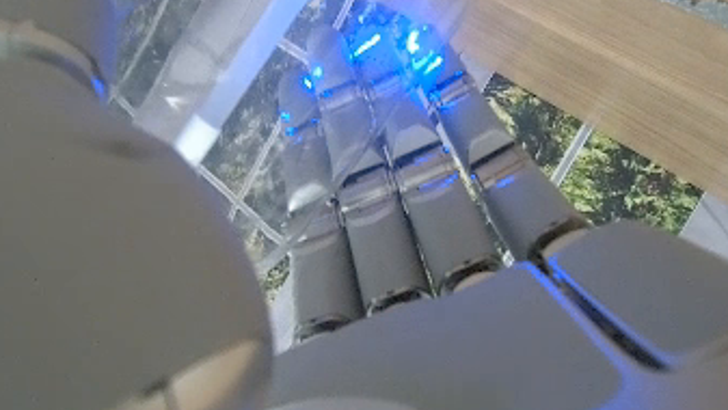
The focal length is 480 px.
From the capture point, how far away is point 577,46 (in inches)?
12.97

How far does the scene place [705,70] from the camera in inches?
10.01

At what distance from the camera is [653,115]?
34.7cm

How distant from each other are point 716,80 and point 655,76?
0.145ft

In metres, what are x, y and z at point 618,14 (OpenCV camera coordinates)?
(0.143, -0.098, 0.262)

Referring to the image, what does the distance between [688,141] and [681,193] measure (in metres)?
0.099

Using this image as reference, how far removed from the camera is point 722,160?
335 mm

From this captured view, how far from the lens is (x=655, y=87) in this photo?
0.306 meters

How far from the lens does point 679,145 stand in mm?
361

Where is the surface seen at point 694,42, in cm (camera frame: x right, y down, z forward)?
(16.9, -7.7, 23.8)

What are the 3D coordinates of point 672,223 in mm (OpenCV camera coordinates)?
(277, 15, 423)

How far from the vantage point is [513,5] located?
0.340 m

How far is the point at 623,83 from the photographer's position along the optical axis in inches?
13.07

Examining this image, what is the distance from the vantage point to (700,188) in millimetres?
415
